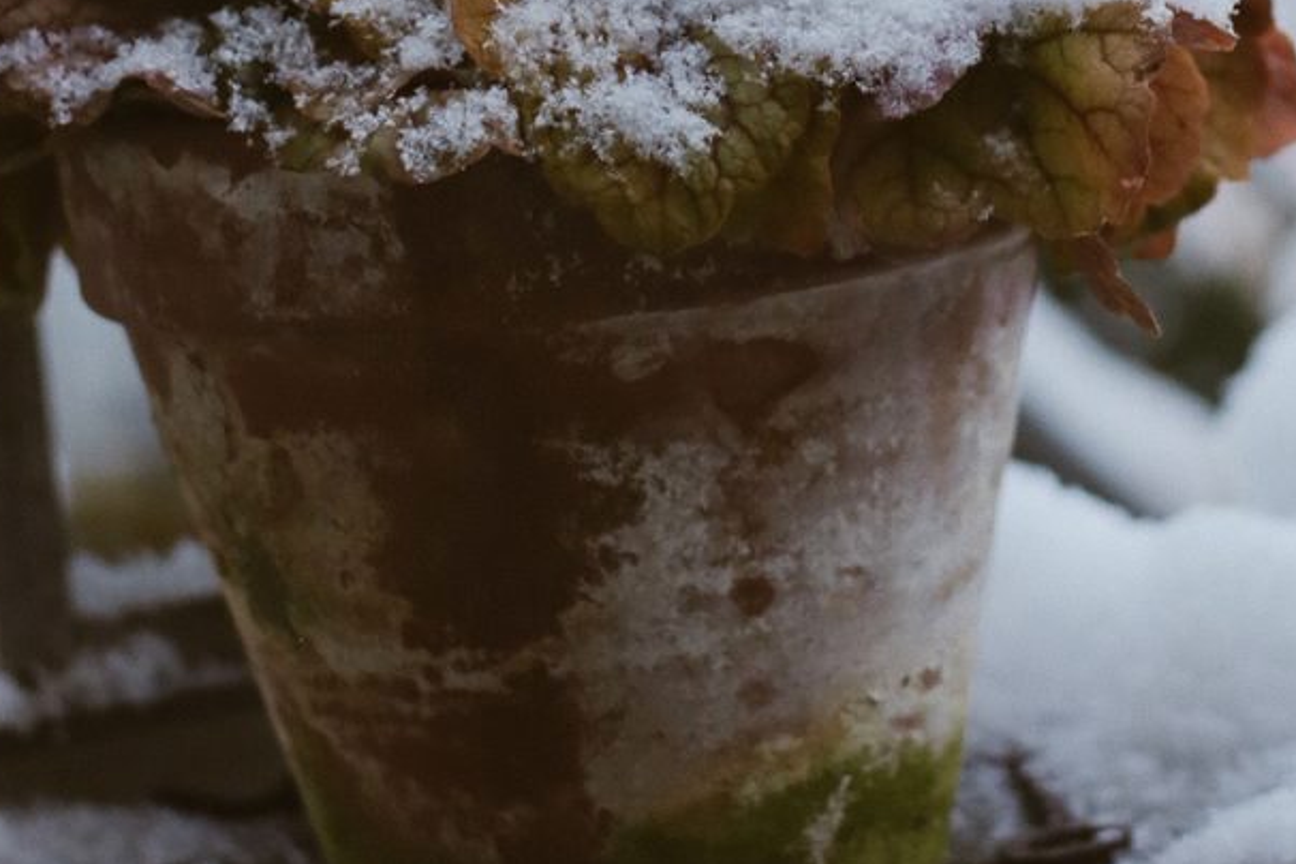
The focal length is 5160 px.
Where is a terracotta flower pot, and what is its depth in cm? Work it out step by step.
Location: (572, 550)
Opposite edges: (65, 157), (948, 824)
Size in the image = √((948 − 65)² + (824 − 157)²) = 1107 px
True size ≈ 22.3 cm
Depth = focal length × true size / size in the image = 5160 × 22.3 / 1107 = 103.9 cm
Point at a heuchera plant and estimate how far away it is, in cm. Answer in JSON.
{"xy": [535, 50], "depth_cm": 97.9}
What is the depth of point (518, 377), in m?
1.01
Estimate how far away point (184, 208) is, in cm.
103.1
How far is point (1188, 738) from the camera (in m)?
1.17
